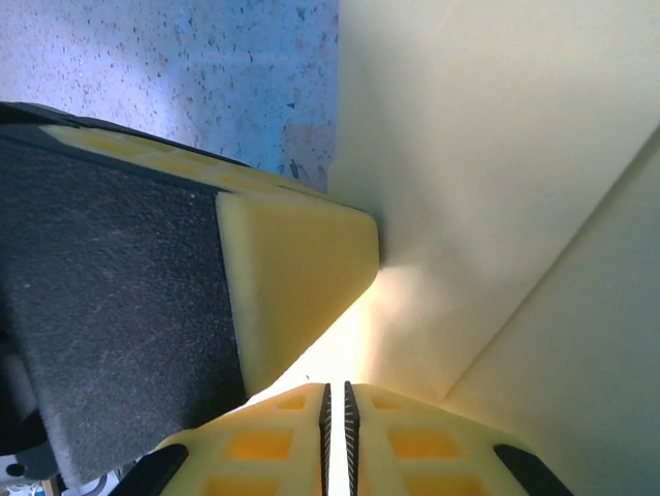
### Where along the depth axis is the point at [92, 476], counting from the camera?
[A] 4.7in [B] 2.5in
B

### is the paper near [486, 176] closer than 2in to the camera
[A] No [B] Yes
A

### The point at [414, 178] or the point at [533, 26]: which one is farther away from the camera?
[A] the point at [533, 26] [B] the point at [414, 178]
B

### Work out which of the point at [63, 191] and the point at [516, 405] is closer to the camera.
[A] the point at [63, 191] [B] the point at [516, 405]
A

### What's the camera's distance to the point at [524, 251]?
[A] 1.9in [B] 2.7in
B

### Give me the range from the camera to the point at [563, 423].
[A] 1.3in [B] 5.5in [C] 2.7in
C

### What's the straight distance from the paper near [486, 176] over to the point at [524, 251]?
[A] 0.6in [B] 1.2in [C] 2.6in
A

